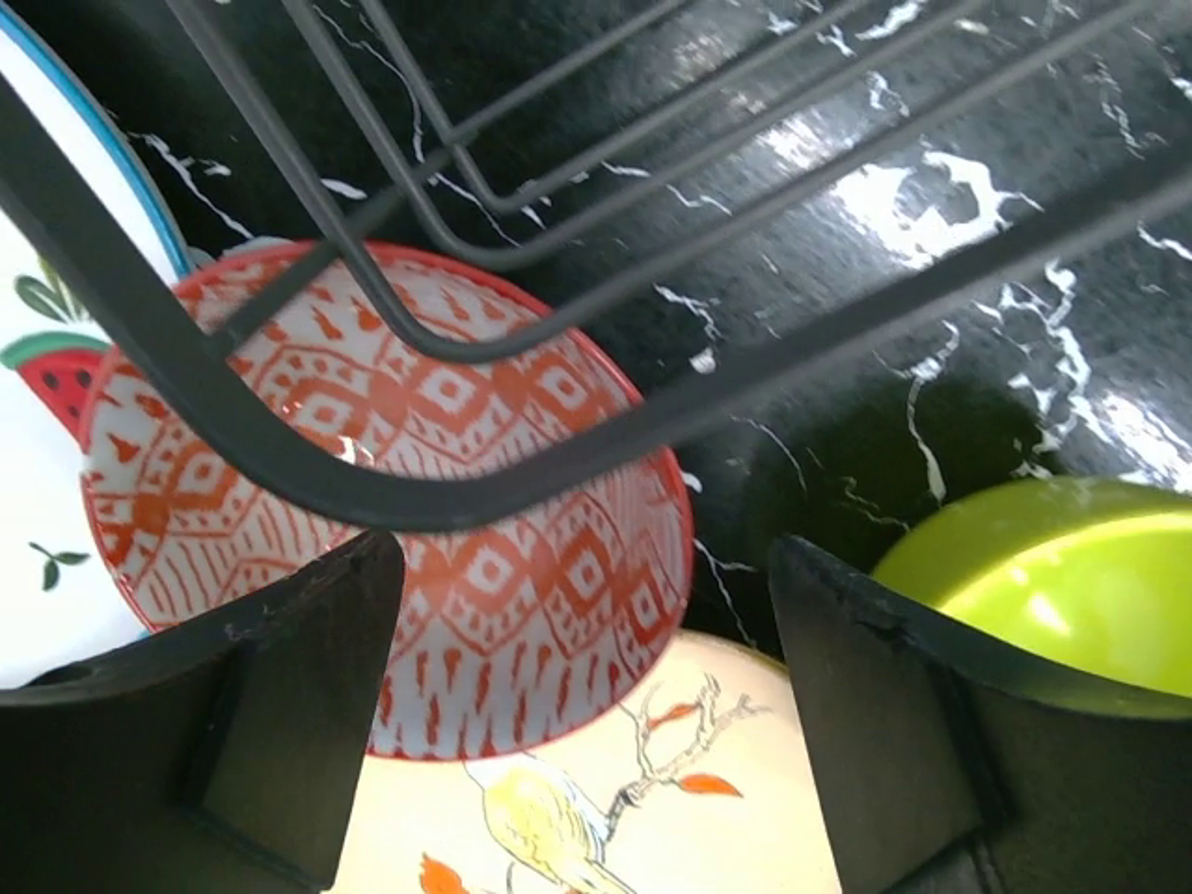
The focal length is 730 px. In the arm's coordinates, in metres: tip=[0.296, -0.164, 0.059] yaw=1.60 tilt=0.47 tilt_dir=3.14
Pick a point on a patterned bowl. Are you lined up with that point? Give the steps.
Patterned bowl: pixel (535, 615)
Going straight down, the gripper lands at: (589, 516)
Offset right in the image ≈ -0.012 m
Offset up in the image ≈ -0.028 m
Image right, in the arm's axes = (cos(yaw), sin(yaw)) = (cos(1.60), sin(1.60)) = (-0.029, 1.000)
Image up, in the arm's axes = (-sin(yaw), cos(yaw)) = (-1.000, -0.029)
Move = offset right * image right + offset up * image up = -0.012 * (-0.029, 1.000) + (-0.028) * (-1.000, -0.029) = (0.028, -0.011) m
Target = tip + move = (0.296, -0.164) + (0.028, -0.011) = (0.324, -0.175) m
Length of the move = sqrt(0.028^2 + (-0.011)^2) = 0.030 m
Lined up (within 0.02 m)? 0.030 >= 0.02, so no
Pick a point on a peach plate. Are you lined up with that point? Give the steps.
Peach plate: pixel (701, 749)
Going straight down, the gripper lands at: (589, 516)
Offset right in the image ≈ 0.036 m
Offset up in the image ≈ -0.097 m
Image right, in the arm's axes = (cos(yaw), sin(yaw)) = (cos(1.60), sin(1.60)) = (-0.029, 1.000)
Image up, in the arm's axes = (-sin(yaw), cos(yaw)) = (-1.000, -0.029)
Move = offset right * image right + offset up * image up = 0.036 * (-0.029, 1.000) + (-0.097) * (-1.000, -0.029) = (0.096, 0.039) m
Target = tip + move = (0.296, -0.164) + (0.096, 0.039) = (0.392, -0.125) m
Length of the move = sqrt(0.096^2 + 0.039^2) = 0.104 m
Lined up (within 0.02 m)? 0.104 >= 0.02, so no
